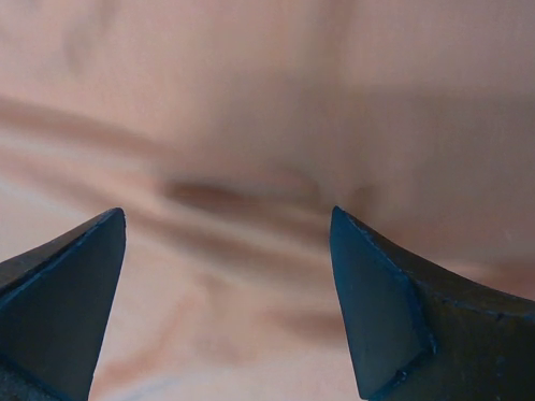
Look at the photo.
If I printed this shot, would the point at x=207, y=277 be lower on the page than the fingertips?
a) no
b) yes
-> b)
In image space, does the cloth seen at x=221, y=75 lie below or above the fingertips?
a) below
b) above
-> b)
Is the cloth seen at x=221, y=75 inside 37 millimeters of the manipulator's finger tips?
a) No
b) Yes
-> a)
